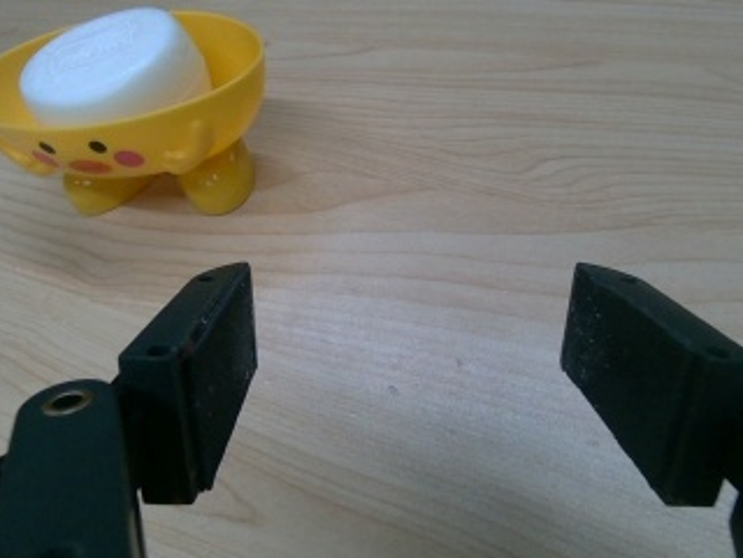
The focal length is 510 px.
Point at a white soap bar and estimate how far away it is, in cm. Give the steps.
Location: (117, 68)
Endpoints: (21, 92), (194, 45)
Size in the image = √((194 − 21)² + (92 − 45)²) = 179 px
Real size ≈ 6.2 cm
Depth = focal length × real size ÷ size in the image = 510 × 6.2 ÷ 179 = 17.7 cm
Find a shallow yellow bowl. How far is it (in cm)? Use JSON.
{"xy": [179, 140], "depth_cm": 17.7}
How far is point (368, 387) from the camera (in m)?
0.160
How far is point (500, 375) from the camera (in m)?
0.156
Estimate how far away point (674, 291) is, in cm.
16.3
